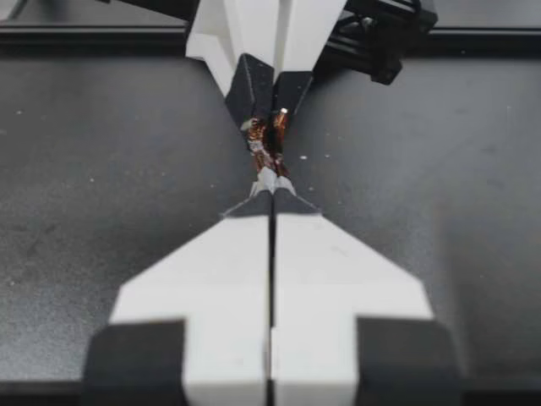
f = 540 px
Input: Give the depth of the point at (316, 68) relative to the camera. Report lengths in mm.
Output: 568 mm
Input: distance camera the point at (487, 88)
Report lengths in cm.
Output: 55.0 cm
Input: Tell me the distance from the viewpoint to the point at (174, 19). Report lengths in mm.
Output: 611 mm
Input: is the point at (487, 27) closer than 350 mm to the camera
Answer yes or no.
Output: no
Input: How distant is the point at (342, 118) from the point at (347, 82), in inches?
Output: 2.3 in
